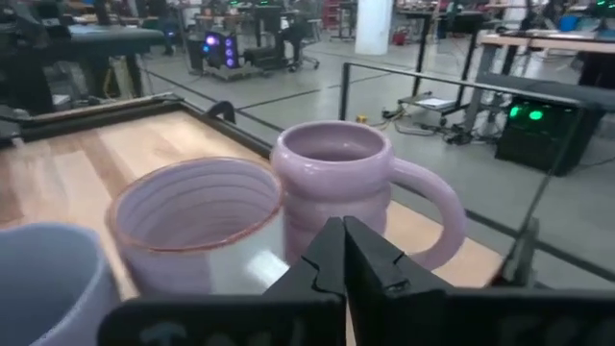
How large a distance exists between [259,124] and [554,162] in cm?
245.5

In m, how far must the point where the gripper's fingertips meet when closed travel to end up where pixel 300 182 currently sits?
0.08

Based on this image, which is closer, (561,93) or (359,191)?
(359,191)

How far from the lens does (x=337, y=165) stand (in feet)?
0.59

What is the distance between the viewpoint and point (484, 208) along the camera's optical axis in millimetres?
1901

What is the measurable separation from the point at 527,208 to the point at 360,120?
1.69 meters

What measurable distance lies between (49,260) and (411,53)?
608.4cm

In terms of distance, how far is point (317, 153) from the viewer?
8.79 inches

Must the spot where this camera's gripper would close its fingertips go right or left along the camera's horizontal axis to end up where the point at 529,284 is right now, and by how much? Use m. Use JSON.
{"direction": "right", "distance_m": 0.172}

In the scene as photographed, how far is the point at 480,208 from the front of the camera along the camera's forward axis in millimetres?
1901

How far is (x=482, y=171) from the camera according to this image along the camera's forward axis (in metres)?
2.30

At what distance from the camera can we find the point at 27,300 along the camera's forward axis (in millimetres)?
156

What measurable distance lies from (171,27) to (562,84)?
513.5 cm

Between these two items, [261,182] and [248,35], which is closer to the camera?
[261,182]

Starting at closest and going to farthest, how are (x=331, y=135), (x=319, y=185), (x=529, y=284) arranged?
1. (x=319, y=185)
2. (x=331, y=135)
3. (x=529, y=284)

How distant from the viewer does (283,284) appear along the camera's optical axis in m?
0.06

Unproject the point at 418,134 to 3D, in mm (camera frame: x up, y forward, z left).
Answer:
(387, 2931, -1037)

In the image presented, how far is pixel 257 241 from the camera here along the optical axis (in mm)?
137

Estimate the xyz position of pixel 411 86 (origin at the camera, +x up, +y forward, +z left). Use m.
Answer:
(1.196, 4.173, -1.388)

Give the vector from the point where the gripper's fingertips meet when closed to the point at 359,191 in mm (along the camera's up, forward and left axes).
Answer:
(9, 73, -20)

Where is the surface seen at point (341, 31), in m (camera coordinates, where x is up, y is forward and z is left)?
(2.599, 5.613, -0.602)

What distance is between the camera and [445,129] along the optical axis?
295.2cm

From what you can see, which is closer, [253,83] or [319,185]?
[319,185]

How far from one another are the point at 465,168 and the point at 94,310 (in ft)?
8.38

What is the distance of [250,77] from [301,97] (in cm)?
131.6

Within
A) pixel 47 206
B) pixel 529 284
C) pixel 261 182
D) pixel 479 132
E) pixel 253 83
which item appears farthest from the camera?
pixel 253 83

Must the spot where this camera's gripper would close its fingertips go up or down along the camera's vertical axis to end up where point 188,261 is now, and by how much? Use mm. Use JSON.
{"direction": "down", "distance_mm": 19}
